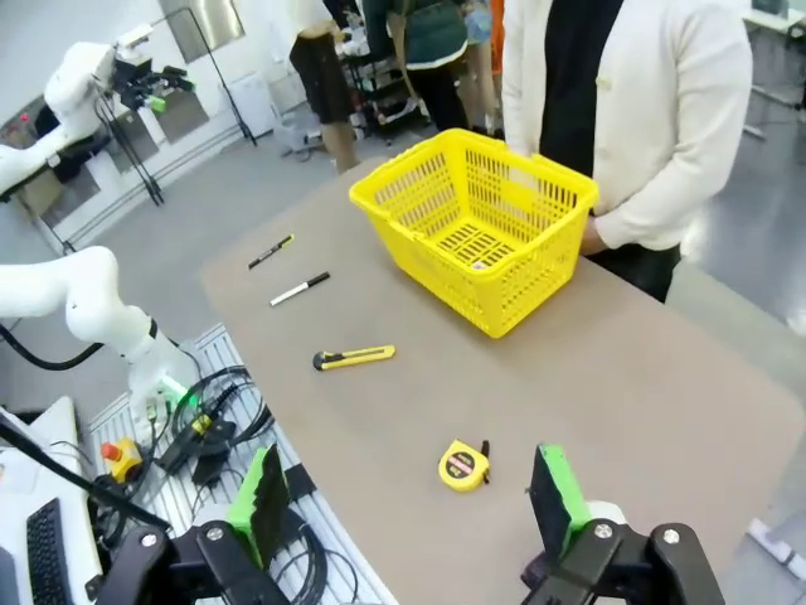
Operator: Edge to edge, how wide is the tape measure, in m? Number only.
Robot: 0.07
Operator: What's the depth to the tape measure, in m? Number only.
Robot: 0.57
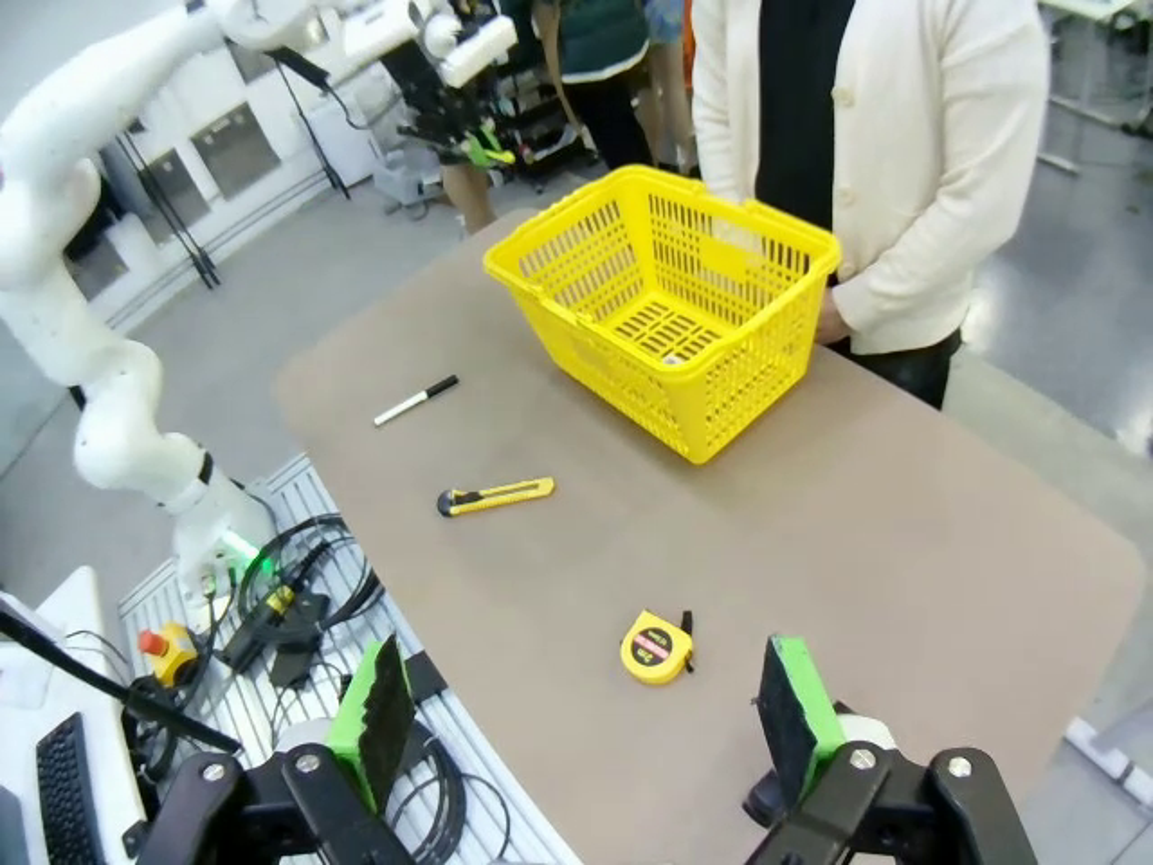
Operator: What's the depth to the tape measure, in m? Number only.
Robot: 0.58
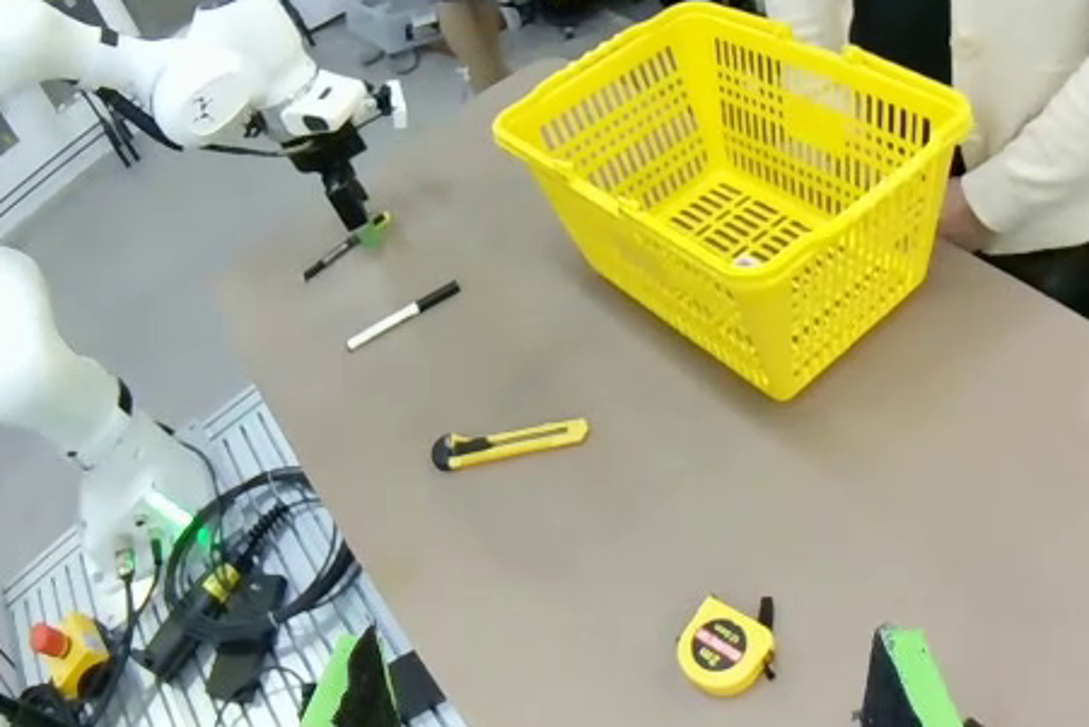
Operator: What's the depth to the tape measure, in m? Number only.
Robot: 0.57
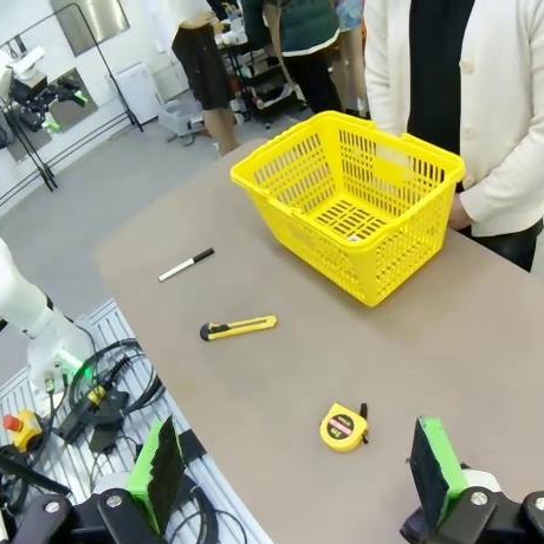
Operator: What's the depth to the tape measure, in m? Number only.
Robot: 0.57
